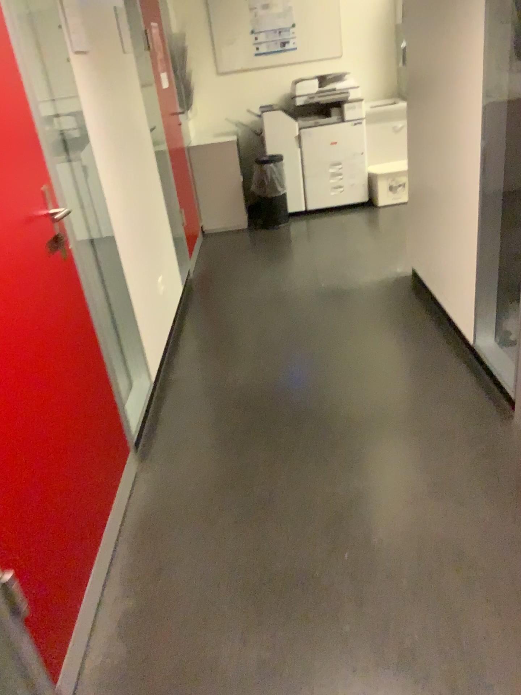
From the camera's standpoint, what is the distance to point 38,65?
2.06m

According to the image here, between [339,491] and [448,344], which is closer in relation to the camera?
[339,491]

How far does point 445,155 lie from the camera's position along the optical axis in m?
2.63

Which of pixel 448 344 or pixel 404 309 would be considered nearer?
pixel 448 344

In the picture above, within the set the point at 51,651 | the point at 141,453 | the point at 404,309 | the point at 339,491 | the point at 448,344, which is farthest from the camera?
the point at 404,309

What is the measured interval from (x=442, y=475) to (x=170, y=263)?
2.23m

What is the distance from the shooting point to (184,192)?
4.68 metres

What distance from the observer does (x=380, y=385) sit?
2.62 meters

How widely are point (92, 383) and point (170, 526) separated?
0.56 meters

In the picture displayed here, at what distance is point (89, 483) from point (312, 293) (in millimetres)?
2226

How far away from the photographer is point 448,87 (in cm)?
245

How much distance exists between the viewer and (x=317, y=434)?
2.34m

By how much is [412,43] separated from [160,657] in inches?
115

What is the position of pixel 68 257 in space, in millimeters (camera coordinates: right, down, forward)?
(-624, -267, 1869)

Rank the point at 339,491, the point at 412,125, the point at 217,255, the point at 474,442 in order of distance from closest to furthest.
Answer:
the point at 339,491
the point at 474,442
the point at 412,125
the point at 217,255

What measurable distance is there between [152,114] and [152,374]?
2.04 metres

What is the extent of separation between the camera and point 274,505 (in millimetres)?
2006

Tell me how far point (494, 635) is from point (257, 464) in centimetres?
100

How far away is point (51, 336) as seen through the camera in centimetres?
164

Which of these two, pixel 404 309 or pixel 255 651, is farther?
pixel 404 309

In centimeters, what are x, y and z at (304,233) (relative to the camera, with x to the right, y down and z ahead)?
(39, -92, 495)

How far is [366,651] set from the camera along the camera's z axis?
1.48 m

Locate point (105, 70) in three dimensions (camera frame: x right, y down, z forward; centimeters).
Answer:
(-68, -119, 254)
